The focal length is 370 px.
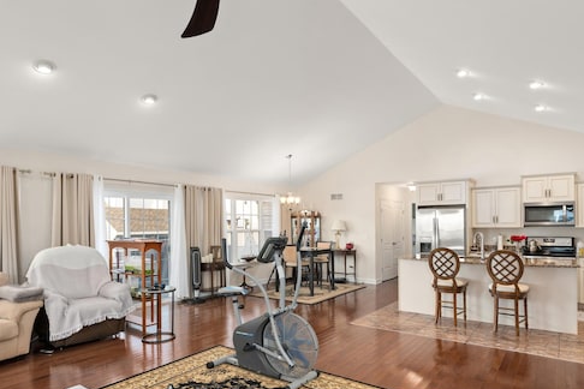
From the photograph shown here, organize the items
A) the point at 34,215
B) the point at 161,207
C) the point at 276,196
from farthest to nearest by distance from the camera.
the point at 276,196 > the point at 161,207 > the point at 34,215

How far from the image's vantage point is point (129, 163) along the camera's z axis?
20.4 ft

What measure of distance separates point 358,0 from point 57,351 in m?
4.96

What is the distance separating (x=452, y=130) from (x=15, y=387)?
756 cm

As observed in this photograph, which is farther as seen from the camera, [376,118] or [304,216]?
[304,216]

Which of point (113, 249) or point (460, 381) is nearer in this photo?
point (460, 381)

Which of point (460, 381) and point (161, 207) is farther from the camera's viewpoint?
point (161, 207)

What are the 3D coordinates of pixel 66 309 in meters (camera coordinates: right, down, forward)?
(-2.59, 1.33, 4.27)

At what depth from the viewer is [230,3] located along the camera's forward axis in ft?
12.1

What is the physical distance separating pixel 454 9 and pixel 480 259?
3564 mm

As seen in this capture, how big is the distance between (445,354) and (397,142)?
5.15 m

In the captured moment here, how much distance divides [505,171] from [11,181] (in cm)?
772

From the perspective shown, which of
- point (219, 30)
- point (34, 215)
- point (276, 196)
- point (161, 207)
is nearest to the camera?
point (219, 30)

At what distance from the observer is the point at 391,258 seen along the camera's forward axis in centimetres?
895

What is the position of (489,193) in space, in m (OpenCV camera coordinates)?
(3.71, 0.00, 6.73)

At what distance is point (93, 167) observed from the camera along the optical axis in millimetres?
5756

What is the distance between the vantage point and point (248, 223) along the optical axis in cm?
838

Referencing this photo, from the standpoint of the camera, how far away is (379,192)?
8461mm

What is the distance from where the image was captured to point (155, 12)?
3.55m

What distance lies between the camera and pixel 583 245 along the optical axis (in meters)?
5.94

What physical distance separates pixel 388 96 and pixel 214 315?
4.64 meters

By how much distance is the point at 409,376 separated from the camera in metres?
3.24

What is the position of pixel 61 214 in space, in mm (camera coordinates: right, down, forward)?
(-3180, 289, 5223)
